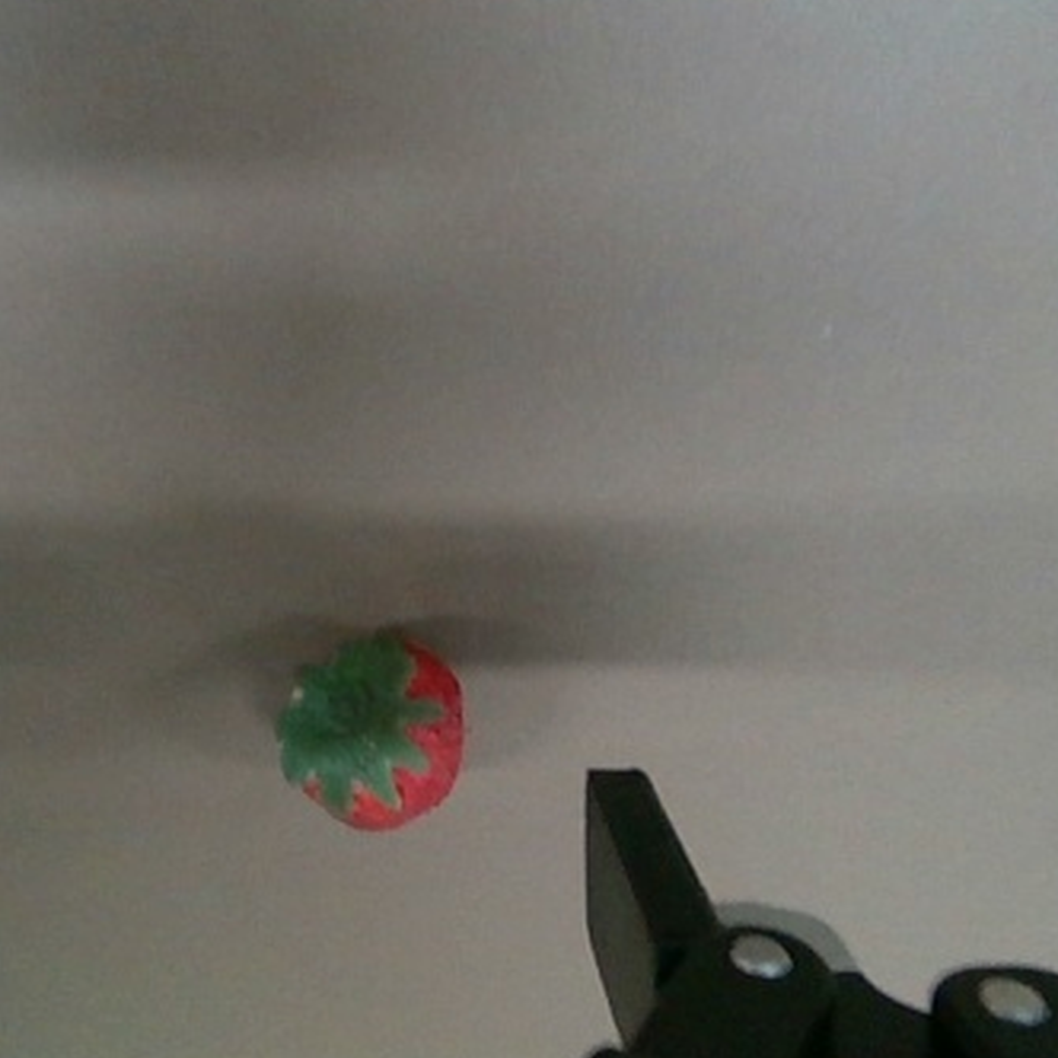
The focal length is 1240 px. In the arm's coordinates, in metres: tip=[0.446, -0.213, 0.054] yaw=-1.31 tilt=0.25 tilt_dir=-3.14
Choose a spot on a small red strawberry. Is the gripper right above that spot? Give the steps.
Small red strawberry: pixel (377, 731)
Where the gripper would land: (318, 586)
Offset right in the image: about 0.012 m
Offset up in the image: about -0.014 m
Image right, in the arm's axes = (cos(yaw), sin(yaw)) = (cos(-1.31), sin(-1.31)) = (0.258, -0.966)
Image up, in the arm's axes = (-sin(yaw), cos(yaw)) = (0.966, 0.258)
Move = offset right * image right + offset up * image up = 0.012 * (0.258, -0.966) + (-0.014) * (0.966, 0.258) = (-0.010, -0.015) m
New position = tip + move = (0.446, -0.213) + (-0.010, -0.015) = (0.436, -0.228) m
Length of the move = sqrt((-0.010)^2 + (-0.015)^2) = 0.018 m
Lined up (within 0.02 m)? 0.018 < 0.02, so yes
